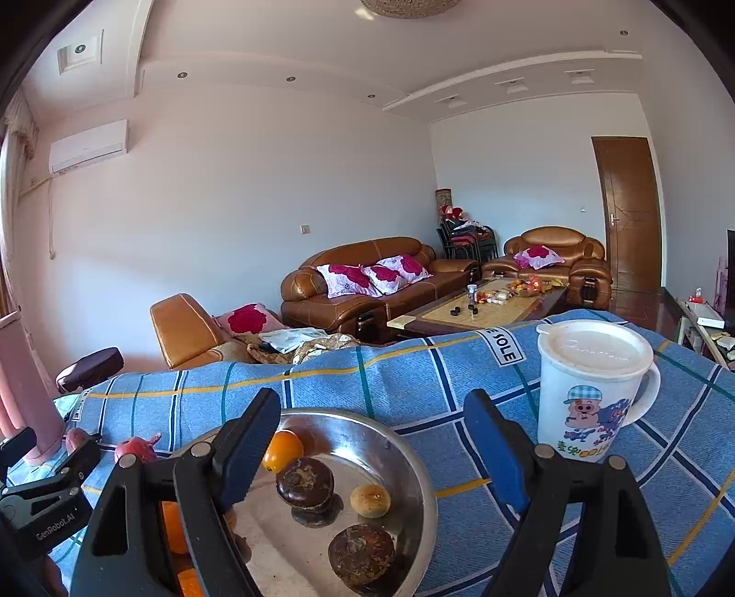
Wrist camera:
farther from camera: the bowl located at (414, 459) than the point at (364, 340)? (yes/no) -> no
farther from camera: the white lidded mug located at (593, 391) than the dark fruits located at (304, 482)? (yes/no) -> no
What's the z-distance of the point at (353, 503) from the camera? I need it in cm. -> 16.7 centimetres
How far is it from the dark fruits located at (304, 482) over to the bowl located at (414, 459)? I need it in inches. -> 3.2 inches
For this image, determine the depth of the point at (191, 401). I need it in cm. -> 26.9 centimetres
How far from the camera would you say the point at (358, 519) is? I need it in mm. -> 166 millimetres
